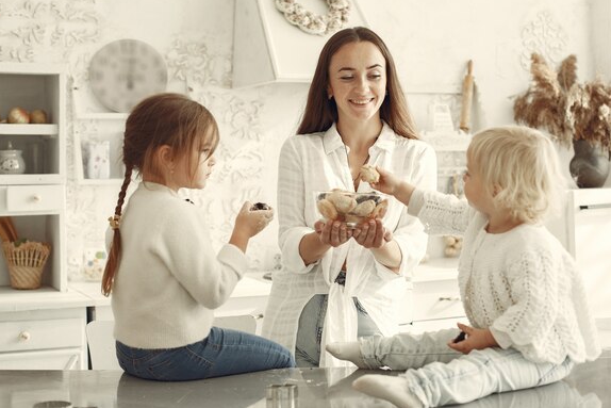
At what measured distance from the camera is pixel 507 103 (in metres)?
4.86

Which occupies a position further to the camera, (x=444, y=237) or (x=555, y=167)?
(x=444, y=237)

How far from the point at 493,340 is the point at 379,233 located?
62 cm

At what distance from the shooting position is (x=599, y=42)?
16.6 ft

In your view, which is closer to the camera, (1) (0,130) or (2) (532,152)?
(2) (532,152)

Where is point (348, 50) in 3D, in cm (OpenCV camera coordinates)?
(12, -42, 246)

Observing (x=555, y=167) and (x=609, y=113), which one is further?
(x=609, y=113)

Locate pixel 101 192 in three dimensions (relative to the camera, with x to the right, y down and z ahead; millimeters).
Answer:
(-926, -53, 4051)

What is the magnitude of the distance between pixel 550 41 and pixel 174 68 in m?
2.17

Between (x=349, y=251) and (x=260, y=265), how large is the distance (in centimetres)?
193

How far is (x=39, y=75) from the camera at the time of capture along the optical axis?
12.6 feet

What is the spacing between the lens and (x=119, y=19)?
4030 mm

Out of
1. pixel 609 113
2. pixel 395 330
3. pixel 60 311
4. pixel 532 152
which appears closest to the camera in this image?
pixel 532 152

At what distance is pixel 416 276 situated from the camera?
4032mm

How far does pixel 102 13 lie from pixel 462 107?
75.5 inches

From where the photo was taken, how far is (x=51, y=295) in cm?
357

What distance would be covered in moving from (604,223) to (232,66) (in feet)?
6.63

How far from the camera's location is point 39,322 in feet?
11.3

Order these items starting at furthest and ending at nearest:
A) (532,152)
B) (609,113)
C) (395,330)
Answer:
(609,113), (395,330), (532,152)

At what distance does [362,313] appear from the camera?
2397 mm

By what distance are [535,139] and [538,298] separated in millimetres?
312

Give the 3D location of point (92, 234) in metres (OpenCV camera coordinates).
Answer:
(-0.96, 0.14, 4.03)

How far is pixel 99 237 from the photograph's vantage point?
159 inches
